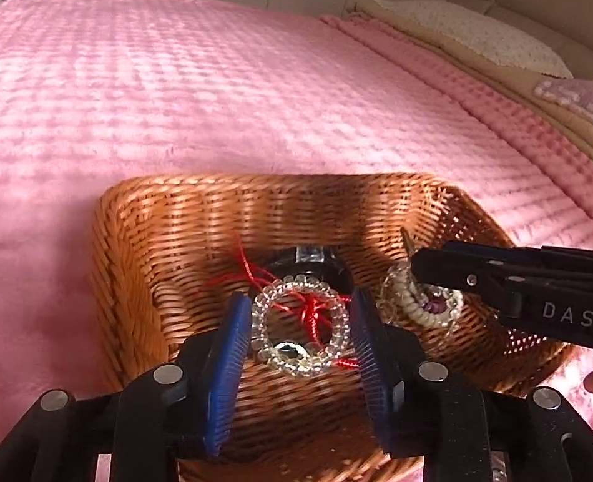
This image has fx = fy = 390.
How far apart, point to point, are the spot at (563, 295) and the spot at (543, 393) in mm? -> 59 mm
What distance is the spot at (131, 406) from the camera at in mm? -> 71 mm
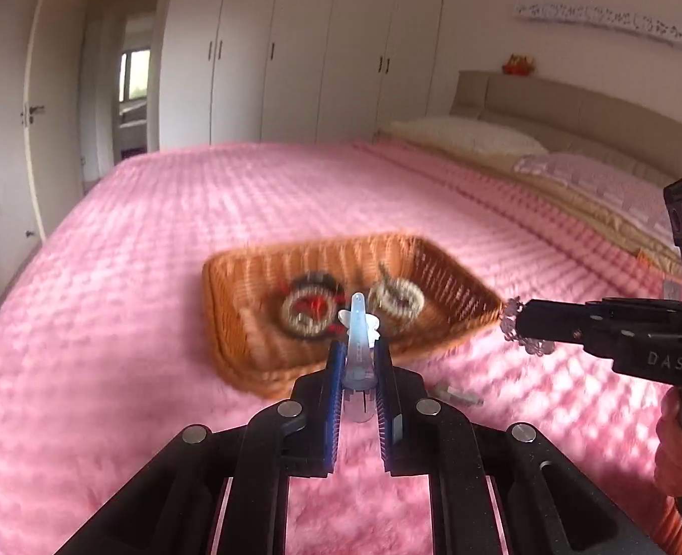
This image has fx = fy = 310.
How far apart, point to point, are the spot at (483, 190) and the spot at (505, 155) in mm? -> 262 mm
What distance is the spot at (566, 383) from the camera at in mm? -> 275 mm
